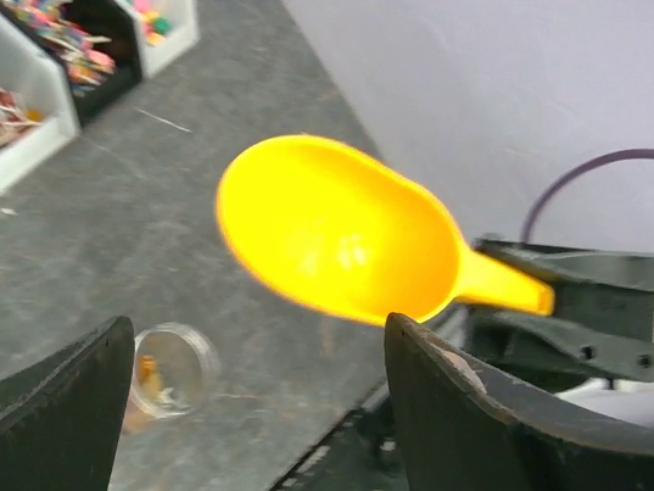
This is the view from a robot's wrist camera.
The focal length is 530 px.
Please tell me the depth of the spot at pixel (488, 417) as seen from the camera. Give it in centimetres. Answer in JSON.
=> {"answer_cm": 8.5}
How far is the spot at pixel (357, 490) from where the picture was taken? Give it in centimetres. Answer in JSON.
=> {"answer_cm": 54.1}
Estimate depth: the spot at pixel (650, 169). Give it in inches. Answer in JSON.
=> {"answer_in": 28.2}
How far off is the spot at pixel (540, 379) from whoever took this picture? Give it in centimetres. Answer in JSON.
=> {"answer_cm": 31.6}
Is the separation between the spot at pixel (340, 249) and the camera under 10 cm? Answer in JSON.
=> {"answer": false}
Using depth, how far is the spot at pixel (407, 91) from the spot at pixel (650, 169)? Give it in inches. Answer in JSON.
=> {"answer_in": 13.7}
